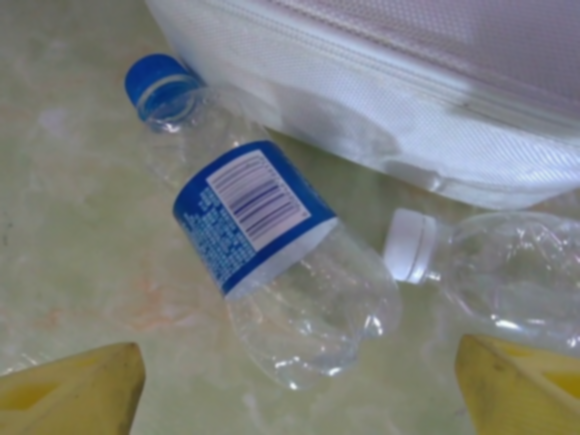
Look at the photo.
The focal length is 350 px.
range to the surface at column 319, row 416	165mm
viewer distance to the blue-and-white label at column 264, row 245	122mm
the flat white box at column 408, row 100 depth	115mm
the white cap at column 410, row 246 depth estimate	148mm
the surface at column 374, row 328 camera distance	125mm
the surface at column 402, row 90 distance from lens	112mm
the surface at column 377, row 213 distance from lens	182mm
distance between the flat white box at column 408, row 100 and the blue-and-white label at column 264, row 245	68mm
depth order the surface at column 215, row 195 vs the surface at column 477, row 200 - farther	the surface at column 477, row 200
